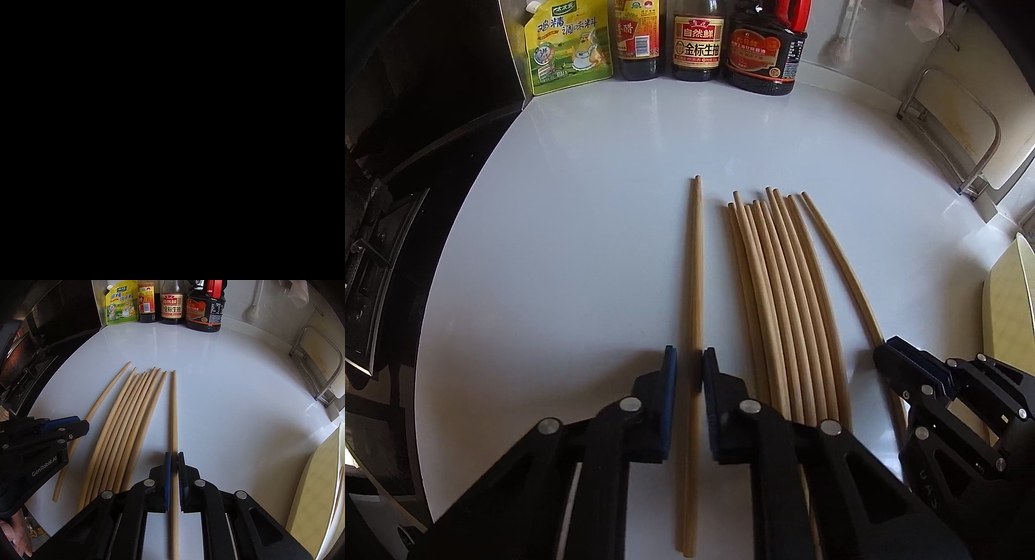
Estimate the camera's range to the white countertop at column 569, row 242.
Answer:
Around 15.7 centimeters.
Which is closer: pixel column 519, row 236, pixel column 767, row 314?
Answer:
Pixel column 767, row 314.
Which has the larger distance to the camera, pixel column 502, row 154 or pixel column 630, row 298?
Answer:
Pixel column 502, row 154.
